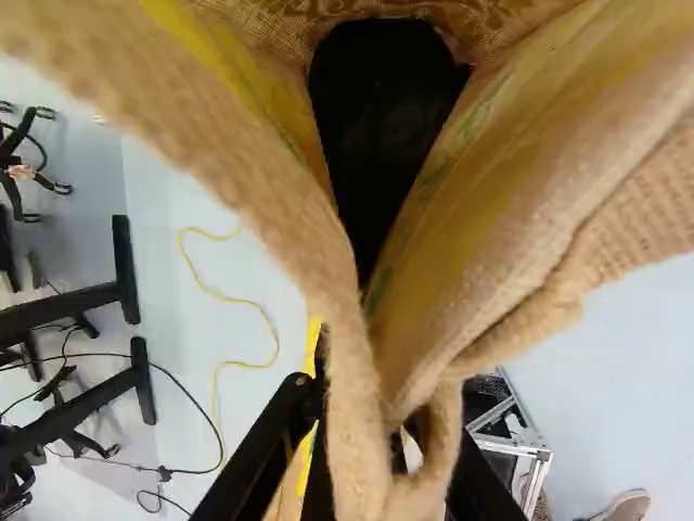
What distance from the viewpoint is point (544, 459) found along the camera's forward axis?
1.649 feet

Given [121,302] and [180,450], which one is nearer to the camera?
[121,302]

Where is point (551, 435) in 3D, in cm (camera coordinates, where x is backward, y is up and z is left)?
(-105.0, -67.1, -79.6)

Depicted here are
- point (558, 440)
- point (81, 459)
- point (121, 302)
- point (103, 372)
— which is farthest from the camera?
point (81, 459)

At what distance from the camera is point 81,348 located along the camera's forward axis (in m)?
1.60

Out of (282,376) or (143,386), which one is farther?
(143,386)

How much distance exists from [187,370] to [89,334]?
0.71 m

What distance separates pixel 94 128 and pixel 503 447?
80.77 inches

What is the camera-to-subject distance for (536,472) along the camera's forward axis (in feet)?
1.69

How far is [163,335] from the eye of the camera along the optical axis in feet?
4.70

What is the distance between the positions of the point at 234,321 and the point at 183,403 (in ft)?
2.28

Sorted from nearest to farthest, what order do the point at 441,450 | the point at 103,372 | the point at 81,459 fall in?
the point at 441,450, the point at 103,372, the point at 81,459

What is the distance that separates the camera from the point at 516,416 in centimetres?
60.7

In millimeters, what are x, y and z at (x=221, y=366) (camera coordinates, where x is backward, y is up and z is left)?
(-1383, -505, 724)

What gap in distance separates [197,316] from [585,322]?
170.5cm

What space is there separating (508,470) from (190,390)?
63.17 inches

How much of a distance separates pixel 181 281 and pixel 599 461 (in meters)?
2.05

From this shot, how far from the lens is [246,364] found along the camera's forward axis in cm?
134.2

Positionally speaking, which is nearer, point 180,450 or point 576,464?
point 576,464

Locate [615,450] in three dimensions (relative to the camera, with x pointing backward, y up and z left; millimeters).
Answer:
(-1015, -724, -1045)

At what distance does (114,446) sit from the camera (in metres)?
1.78

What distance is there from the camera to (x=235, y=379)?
54.41 inches

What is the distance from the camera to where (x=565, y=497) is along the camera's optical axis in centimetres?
110.3
